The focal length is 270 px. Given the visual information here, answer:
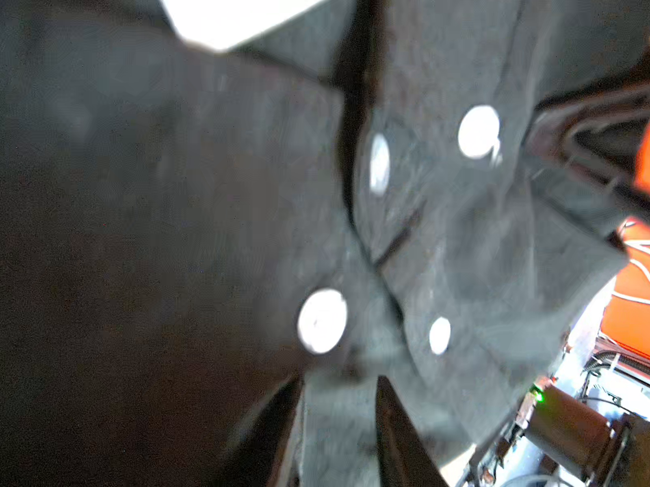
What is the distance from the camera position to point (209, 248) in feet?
0.228

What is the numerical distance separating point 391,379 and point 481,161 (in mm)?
95

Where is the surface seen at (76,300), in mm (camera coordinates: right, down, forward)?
(-51, 11, 58)

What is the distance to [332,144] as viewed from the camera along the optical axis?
3.20 inches

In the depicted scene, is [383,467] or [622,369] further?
[622,369]

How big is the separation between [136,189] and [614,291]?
69.6cm

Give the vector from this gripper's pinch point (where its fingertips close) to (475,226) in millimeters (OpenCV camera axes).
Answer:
(63, -55, 22)

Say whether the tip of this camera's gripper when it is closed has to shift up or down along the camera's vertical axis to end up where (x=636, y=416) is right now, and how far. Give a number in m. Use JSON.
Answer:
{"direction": "down", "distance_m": 0.113}

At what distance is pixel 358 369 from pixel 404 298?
3.2 centimetres

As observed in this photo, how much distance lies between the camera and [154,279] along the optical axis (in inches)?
2.55

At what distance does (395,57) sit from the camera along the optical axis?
76mm

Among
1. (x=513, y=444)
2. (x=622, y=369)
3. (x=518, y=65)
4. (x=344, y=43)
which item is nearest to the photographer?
(x=344, y=43)

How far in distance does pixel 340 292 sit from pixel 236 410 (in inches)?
1.81

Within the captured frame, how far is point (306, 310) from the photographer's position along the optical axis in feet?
0.296

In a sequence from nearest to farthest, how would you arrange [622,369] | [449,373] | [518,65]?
[518,65] < [449,373] < [622,369]

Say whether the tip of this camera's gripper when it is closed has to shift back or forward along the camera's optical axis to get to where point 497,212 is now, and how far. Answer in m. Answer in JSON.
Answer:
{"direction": "forward", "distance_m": 0.026}

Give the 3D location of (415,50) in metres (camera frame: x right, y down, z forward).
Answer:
(0.027, -0.054, 0.078)

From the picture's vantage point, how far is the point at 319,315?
0.307 feet

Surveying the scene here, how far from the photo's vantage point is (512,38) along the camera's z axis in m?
0.093

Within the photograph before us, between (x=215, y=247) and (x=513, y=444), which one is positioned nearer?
(x=215, y=247)

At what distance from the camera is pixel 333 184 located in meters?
0.086

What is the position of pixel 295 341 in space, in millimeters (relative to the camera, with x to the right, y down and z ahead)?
(-10, 30, 90)

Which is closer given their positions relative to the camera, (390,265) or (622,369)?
(390,265)

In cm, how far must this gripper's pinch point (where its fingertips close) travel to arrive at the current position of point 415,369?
5.2

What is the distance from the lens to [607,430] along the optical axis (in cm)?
26.5

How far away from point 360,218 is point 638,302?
646 millimetres

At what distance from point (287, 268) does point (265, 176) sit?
2.6 cm
